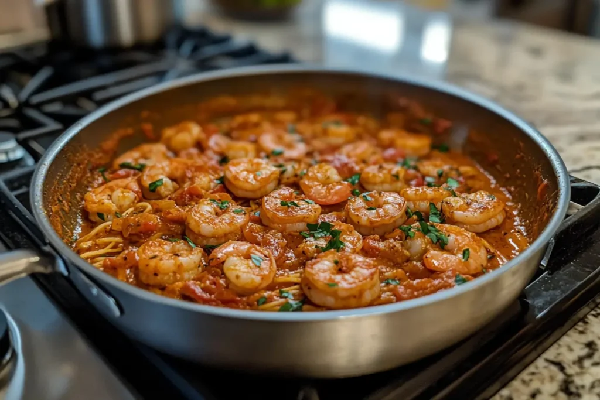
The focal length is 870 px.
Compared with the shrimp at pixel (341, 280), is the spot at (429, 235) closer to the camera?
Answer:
no
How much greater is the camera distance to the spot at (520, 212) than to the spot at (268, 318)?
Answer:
8.2 in
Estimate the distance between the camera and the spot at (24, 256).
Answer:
17.8 in
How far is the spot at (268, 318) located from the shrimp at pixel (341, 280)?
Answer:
3.0 in
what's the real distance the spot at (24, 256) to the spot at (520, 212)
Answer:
13.5 in
